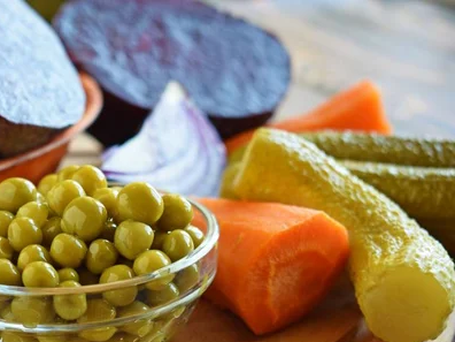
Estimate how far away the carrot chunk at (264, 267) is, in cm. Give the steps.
Edge pixels: (217, 258), (347, 258)
True size ~ 3.5 cm
Size in the image = 347 - 217 = 130 px
Focal length ~ 1420 px
Distance from the camera = focal length * true size / size in the image = 1420 * 3.5 / 130 = 38.2 cm
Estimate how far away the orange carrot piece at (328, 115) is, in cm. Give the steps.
Edge pixels: (224, 143), (389, 122)
True size ~ 5.6 cm
Size in the image = sqrt((389 - 224)**2 + (143 - 122)**2) = 166 px
Distance from the camera = focal length * true size / size in the image = 1420 * 5.6 / 166 = 47.9 cm
